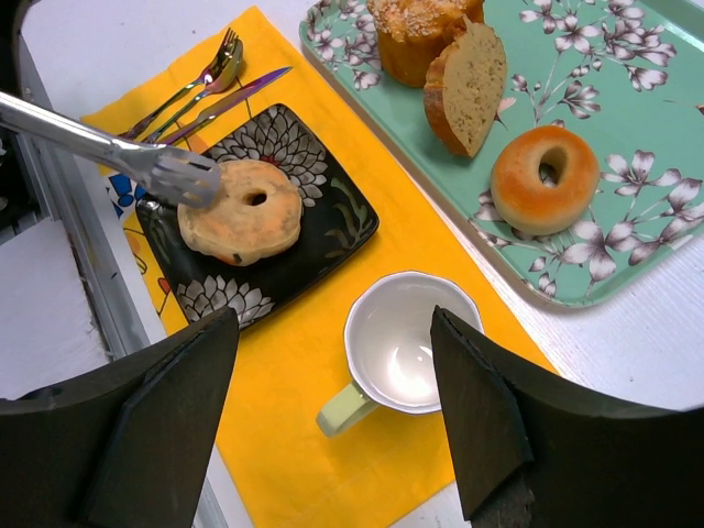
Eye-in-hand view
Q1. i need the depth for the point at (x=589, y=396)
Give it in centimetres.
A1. ~7.7 cm

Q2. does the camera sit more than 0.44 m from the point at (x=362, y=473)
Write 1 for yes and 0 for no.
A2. 0

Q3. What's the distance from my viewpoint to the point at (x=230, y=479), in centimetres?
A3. ~35.2 cm

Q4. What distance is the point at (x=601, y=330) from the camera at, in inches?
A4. ~13.3 in

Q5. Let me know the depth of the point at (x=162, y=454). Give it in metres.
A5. ~0.088 m

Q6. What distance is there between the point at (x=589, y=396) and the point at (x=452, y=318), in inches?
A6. ~2.3 in

